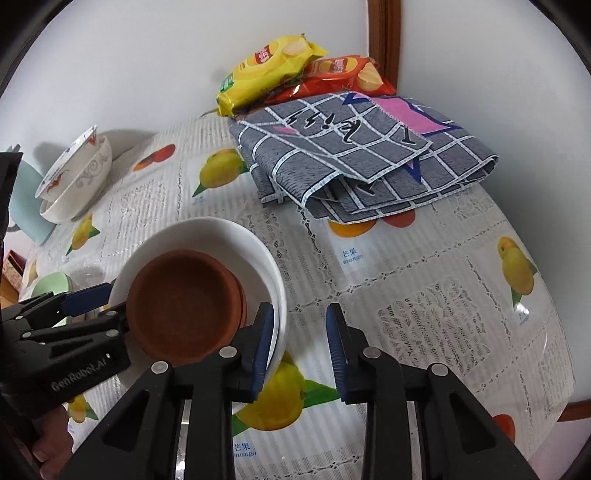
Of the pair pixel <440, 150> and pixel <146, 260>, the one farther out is pixel <440, 150>.
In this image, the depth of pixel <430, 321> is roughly 14.2 cm.
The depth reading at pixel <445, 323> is 13.9 cm.
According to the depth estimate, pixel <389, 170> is 17.6 cm from the camera.
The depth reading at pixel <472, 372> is 11.5 cm.
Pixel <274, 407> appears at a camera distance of 12.6 cm.
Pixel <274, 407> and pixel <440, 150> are 28.3 cm apart.
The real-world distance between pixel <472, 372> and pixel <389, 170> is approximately 17.9 cm.
